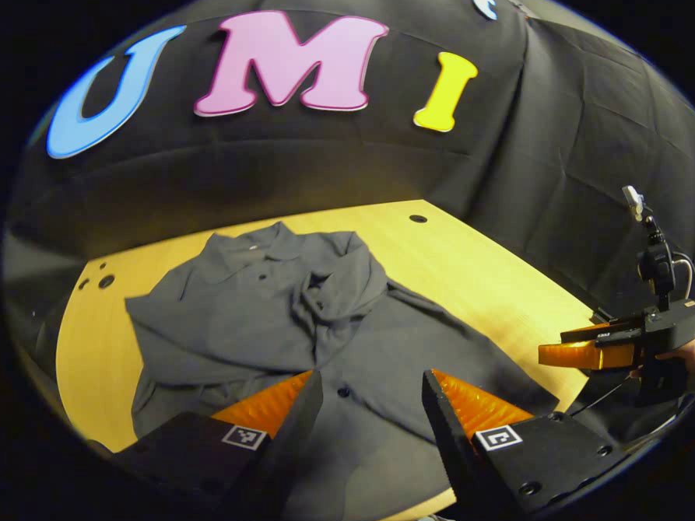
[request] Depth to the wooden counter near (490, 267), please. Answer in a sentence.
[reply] Looking through the camera, the wooden counter near (490, 267) is about 49.1 centimetres away.
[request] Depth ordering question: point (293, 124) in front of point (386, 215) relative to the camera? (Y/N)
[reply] Y.
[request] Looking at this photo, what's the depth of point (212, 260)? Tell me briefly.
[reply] The camera's distance to point (212, 260) comes out to 46.4 centimetres.
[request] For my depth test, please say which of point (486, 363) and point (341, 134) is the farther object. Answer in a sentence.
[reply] Of point (486, 363) and point (341, 134), the more remote from the camera is point (341, 134).
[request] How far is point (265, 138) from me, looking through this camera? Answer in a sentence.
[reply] In this image, the depth of point (265, 138) is roughly 44.4 centimetres.
